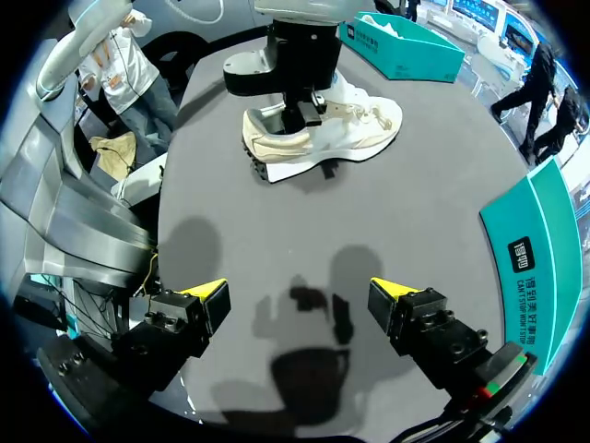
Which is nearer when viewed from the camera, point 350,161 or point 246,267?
point 246,267

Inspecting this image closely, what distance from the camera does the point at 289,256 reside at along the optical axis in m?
0.276

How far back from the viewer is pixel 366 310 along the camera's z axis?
233 millimetres

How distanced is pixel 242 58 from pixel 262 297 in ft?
1.005

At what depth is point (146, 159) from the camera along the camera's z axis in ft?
4.257

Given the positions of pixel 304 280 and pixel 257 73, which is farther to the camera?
pixel 304 280

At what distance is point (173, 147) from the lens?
0.406 meters

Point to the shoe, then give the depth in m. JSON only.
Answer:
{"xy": [323, 134], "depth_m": 0.256}

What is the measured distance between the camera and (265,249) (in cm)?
28.4

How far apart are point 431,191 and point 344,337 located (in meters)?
0.273

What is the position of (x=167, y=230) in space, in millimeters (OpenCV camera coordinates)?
(-258, 35, 319)

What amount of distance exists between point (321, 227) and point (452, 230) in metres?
0.226

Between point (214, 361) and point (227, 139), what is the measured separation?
425mm

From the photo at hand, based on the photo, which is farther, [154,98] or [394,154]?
[154,98]

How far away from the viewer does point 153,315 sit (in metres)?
0.061

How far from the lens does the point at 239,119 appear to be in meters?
0.400

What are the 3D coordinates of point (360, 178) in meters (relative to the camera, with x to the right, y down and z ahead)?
(0.101, -0.056, 0.306)

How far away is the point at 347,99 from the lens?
235 mm
